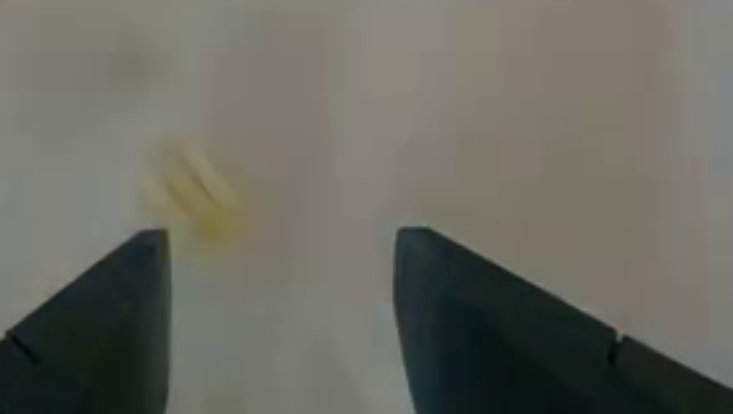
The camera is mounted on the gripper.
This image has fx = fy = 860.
Operator: What is the direct line distance between pixel (681, 133) and pixel (555, 262) (centimetres)?
Robot: Approximately 3.7 cm
Operator: How far is pixel (235, 412) from where the picture was taken (centimetres)?
Robot: Approximately 14.6 cm
Operator: Depth estimate for pixel (246, 138), please. [centimetres]
Robot: Approximately 16.1 cm
